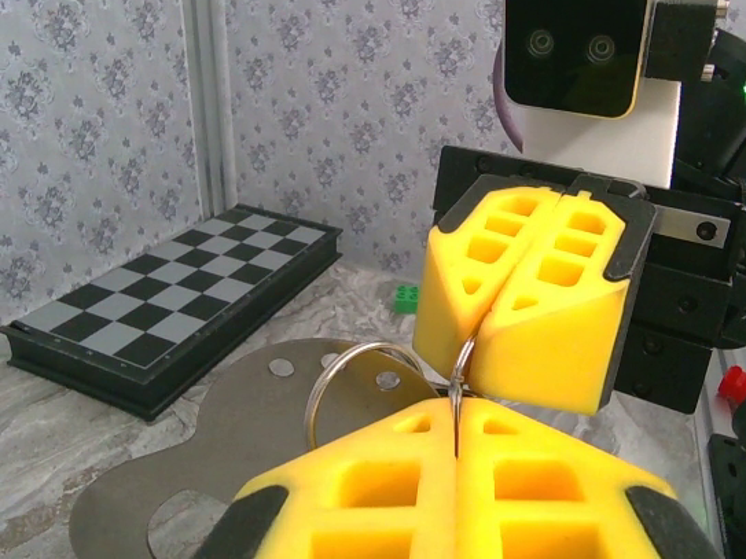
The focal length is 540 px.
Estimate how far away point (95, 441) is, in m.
0.460
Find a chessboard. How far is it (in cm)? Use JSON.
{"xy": [142, 331], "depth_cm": 53.1}
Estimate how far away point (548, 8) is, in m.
0.158
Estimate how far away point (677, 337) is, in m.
0.169
